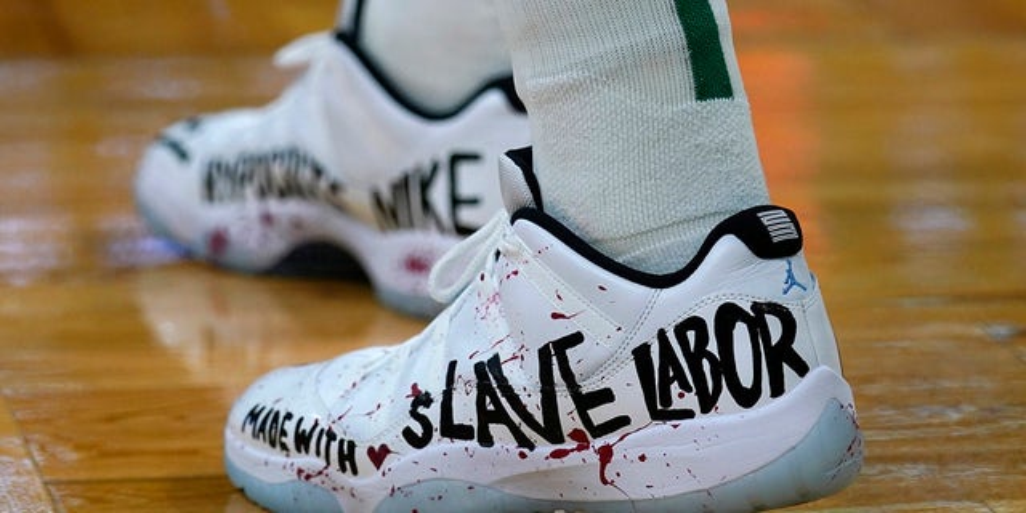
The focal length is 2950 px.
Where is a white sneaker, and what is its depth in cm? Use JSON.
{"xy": [334, 173], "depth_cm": 196.8}
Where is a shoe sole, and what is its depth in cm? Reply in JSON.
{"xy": [345, 258], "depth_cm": 203.7}
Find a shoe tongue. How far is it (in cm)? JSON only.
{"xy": [518, 180], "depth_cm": 141.9}
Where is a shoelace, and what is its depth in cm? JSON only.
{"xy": [470, 258], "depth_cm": 151.3}
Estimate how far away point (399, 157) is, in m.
1.918
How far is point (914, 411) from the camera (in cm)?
165.1
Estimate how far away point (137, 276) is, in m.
2.006
